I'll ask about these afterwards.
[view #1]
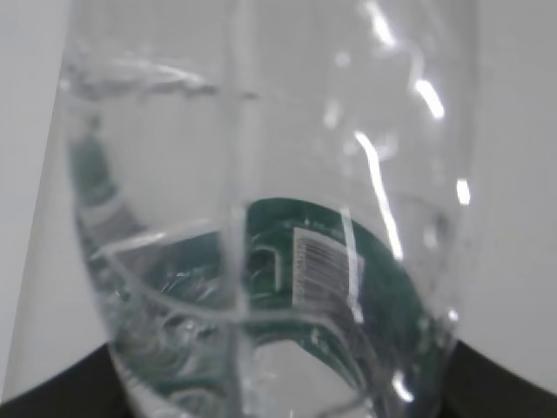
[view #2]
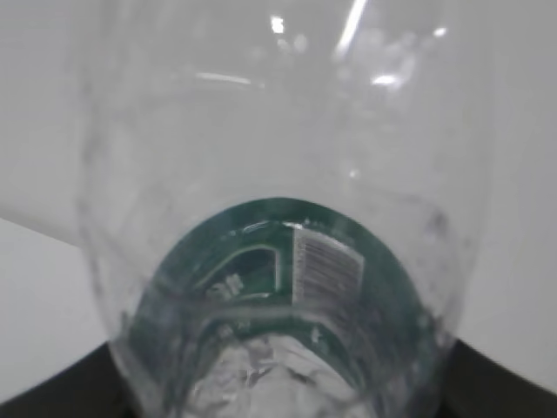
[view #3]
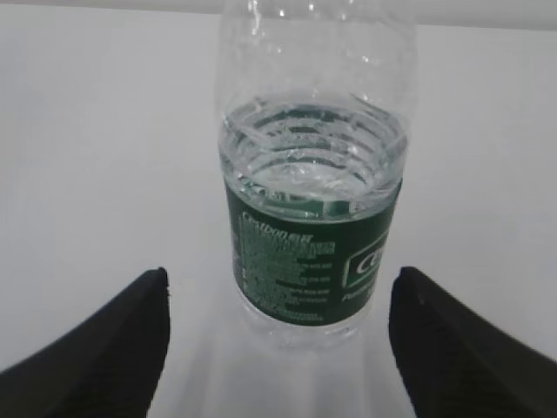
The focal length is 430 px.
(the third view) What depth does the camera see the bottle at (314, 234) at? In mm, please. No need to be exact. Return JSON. {"result_mm": 126}
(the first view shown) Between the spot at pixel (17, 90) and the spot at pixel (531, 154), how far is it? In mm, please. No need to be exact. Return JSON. {"result_mm": 481}
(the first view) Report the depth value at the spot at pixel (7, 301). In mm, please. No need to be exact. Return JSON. {"result_mm": 384}
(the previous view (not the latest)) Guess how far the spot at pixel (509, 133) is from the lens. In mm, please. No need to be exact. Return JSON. {"result_mm": 389}
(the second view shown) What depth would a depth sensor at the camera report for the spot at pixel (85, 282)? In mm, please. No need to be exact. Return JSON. {"result_mm": 433}
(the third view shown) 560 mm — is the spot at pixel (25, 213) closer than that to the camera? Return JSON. {"result": true}
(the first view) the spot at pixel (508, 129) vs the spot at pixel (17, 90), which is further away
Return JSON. {"result": "spot at pixel (17, 90)"}
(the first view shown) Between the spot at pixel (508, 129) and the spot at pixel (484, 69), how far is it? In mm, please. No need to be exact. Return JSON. {"result_mm": 59}
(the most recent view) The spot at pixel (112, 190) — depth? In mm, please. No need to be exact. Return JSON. {"result_mm": 252}
